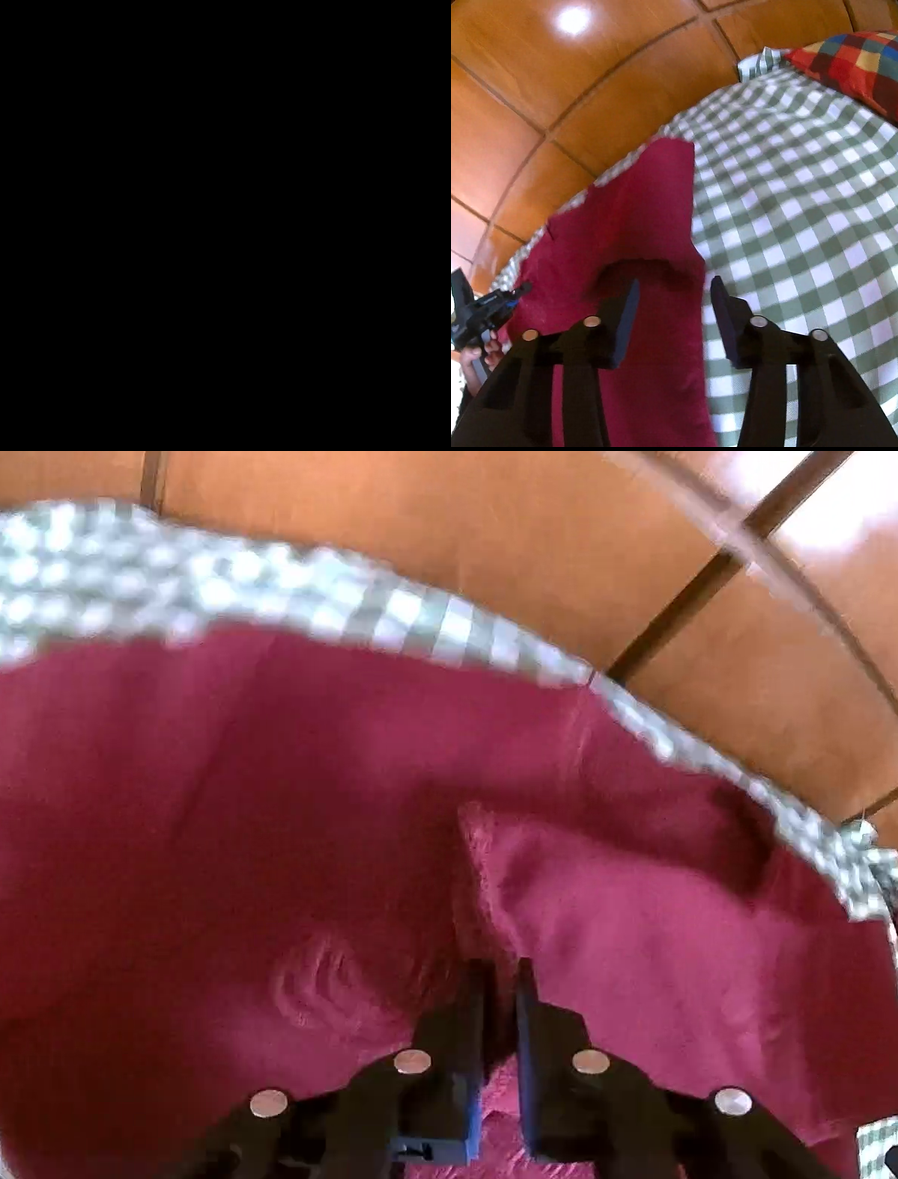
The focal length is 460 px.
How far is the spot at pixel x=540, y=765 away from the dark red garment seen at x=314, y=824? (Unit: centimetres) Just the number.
9.3
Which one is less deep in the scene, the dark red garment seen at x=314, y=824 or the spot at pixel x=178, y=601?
dark red garment seen at x=314, y=824
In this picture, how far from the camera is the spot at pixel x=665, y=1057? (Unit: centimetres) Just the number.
14.2
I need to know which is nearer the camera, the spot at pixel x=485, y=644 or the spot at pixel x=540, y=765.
spot at pixel x=540, y=765
